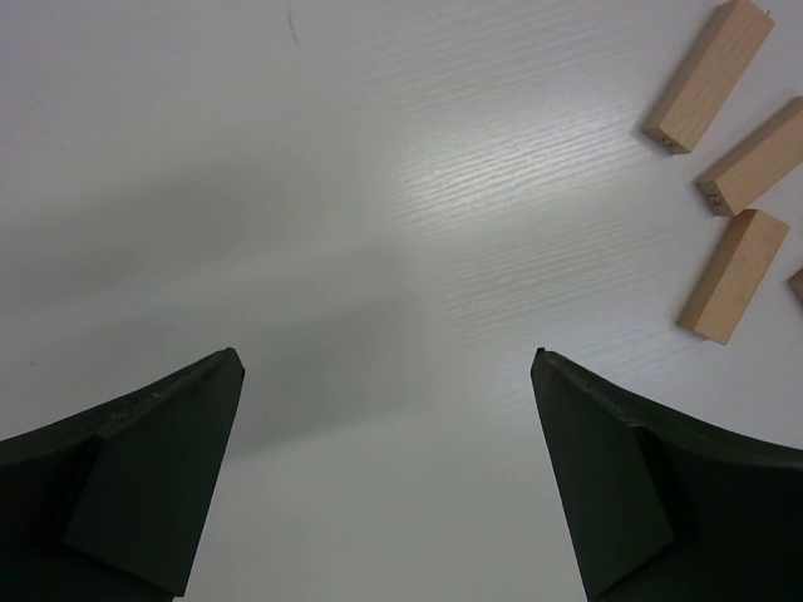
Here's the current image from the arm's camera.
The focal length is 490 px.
* **the light-tan wooden block @ (737, 30) horizontal offset from tool tip:** right 175 mm
* **the light-tan wooden block @ (737, 30) depth along approach from fingertips:** 179 mm
